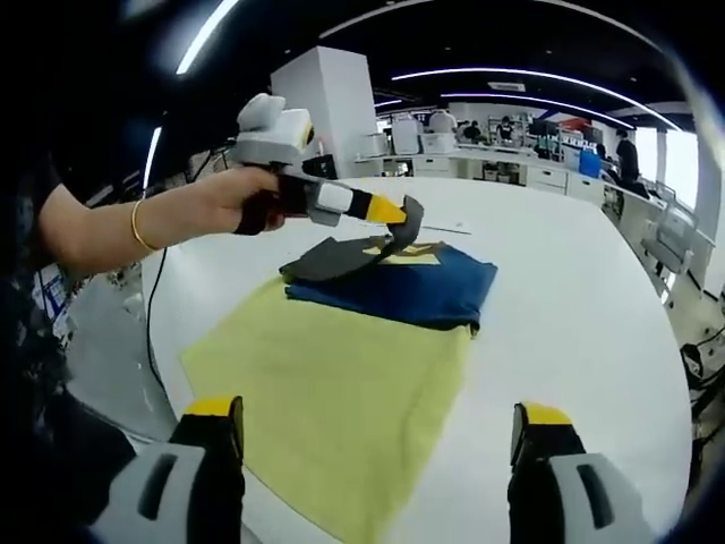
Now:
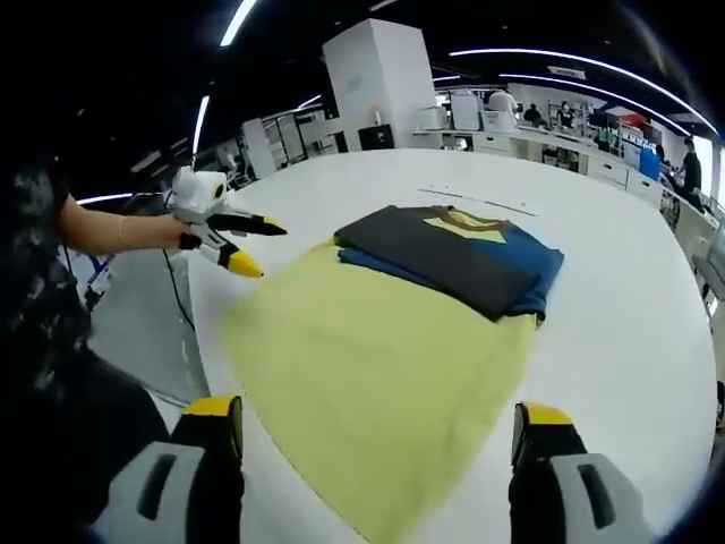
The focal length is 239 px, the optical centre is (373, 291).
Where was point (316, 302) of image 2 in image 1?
[267, 337]
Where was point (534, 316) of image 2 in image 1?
[468, 327]
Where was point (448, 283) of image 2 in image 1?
[386, 309]
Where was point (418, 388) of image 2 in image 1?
[367, 405]
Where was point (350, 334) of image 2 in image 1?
[301, 364]
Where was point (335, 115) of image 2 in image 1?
hidden
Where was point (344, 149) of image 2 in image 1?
hidden
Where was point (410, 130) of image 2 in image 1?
[352, 159]
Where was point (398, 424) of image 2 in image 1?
[353, 439]
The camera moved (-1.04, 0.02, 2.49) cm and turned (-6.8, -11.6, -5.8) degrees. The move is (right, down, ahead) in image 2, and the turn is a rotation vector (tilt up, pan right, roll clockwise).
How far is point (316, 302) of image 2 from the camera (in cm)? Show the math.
Match in image 1: (267, 337)
Lens distortion: too large to triangulate
Depth by eye ≈ 29.5 cm
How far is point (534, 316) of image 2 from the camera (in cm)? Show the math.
Match in image 1: (468, 327)
Lens distortion: too large to triangulate
Depth by eye ≈ 20.1 cm
